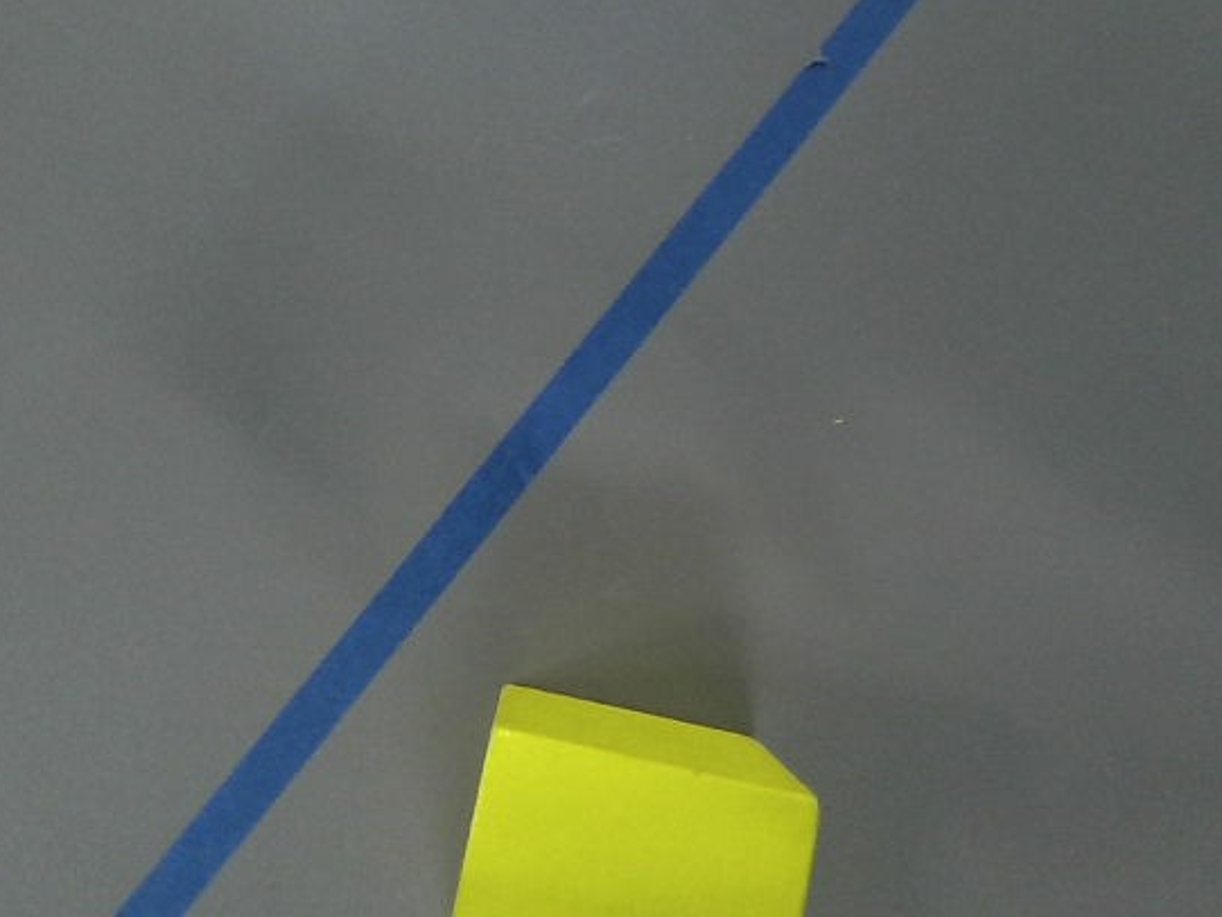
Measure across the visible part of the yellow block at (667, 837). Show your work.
Real size ≈ 5.1 cm
Opposite edges: (477, 799), (809, 867)
Apparent size = sqrt((809 - 477)^2 + (867 - 799)^2) = 339 px
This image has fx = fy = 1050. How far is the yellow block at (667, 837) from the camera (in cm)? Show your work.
Distance from the camera = focal length * real size / apparent size = 1050 * 5.1 / 339 = 15.8 cm
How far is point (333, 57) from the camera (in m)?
0.227
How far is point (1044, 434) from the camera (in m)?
0.218
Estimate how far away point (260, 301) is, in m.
0.219
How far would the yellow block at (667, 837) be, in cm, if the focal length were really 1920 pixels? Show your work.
Distance from the camera = focal length * real size / apparent size = 1920 * 5.1 / 339 = 28.9 cm
